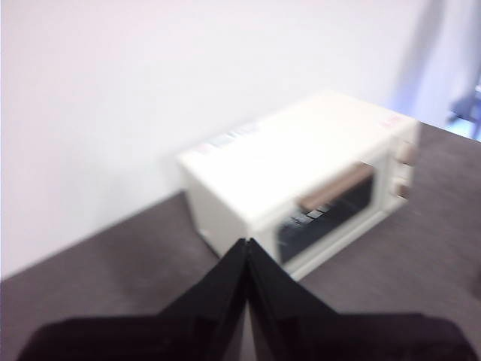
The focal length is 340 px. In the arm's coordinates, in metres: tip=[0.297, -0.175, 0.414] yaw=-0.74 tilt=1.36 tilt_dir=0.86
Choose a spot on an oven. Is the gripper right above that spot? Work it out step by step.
Oven: at (248, 158)
Going straight down, the gripper lands: below the image
Gap right in the image: about -0.017 m
Gap up in the image: about 0.382 m
Image right, in the arm's axes = (cos(yaw), sin(yaw)) = (cos(-0.74), sin(-0.74)) = (0.738, -0.674)
Image up, in the arm's axes = (-sin(yaw), cos(yaw)) = (0.674, 0.738)
Move = gap right * image right + gap up * image up = -0.017 * (0.738, -0.674) + 0.382 * (0.674, 0.738) = (0.245, 0.293) m
Target = tip + move = (0.297, -0.175) + (0.245, 0.293) = (0.542, 0.118) m
Distance to move = sqrt(0.245^2 + 0.293^2) = 0.382 m
Lined up (within 0.02 m)? 0.382 >= 0.02, so no
